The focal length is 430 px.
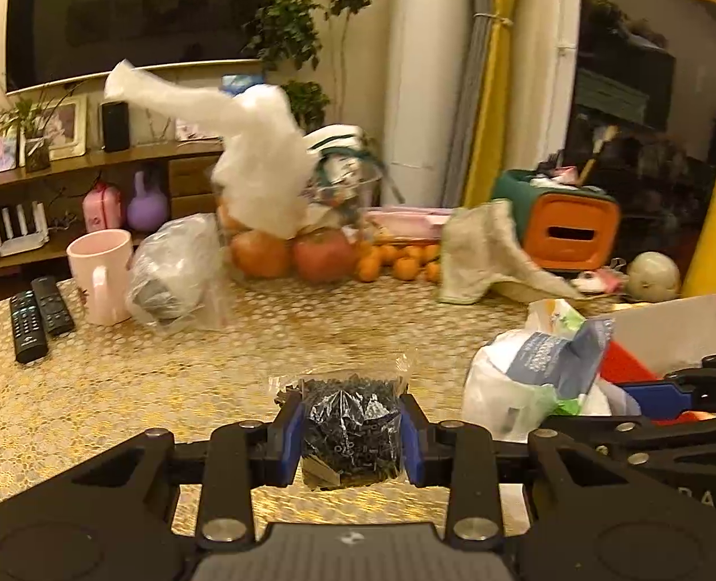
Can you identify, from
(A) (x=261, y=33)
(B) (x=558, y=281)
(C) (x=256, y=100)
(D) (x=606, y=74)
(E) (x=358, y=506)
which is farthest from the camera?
(D) (x=606, y=74)

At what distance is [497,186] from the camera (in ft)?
2.214

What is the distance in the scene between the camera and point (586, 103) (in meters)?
1.614

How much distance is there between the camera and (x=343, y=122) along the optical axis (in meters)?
1.810

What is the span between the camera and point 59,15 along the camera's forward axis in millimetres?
1165

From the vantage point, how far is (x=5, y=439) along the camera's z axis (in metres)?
0.278

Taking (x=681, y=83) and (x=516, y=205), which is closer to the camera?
(x=516, y=205)

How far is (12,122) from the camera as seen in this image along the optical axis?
1.274 metres

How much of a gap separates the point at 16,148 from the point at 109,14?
27.64 inches

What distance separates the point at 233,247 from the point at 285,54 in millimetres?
1326

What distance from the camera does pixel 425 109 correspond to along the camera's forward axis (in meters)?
1.631

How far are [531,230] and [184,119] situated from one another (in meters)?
0.493

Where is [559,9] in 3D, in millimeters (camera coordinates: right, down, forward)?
(793, -1108, 1274)

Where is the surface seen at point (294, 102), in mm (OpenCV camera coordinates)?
(-264, -793, 1670)

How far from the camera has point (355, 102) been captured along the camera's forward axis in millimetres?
1792

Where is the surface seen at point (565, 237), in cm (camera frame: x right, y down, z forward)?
(32.9, -8.5, 61.8)

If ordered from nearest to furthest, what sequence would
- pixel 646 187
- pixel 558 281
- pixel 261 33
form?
1. pixel 558 281
2. pixel 261 33
3. pixel 646 187

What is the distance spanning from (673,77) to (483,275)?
90.50 inches

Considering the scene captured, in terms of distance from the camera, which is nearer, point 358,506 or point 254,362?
point 358,506

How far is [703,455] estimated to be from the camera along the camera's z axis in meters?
0.084

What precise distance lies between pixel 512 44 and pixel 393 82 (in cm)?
53.4

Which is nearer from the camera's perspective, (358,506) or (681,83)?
(358,506)

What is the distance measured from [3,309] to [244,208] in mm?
398
